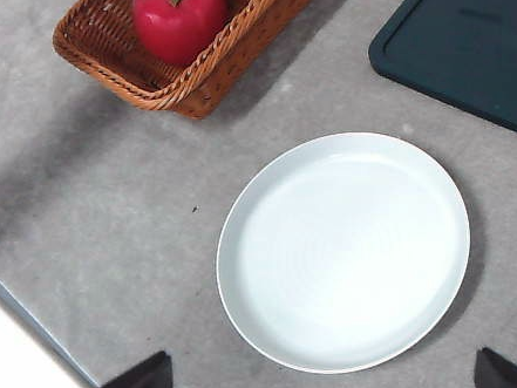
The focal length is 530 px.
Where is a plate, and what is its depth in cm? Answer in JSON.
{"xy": [344, 246], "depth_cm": 38.8}
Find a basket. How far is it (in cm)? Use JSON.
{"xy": [94, 36], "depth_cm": 51.7}
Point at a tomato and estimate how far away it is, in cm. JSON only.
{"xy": [179, 12], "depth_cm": 45.5}
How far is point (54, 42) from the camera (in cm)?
49.0
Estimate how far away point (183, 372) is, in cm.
38.8
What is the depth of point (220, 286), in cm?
38.8
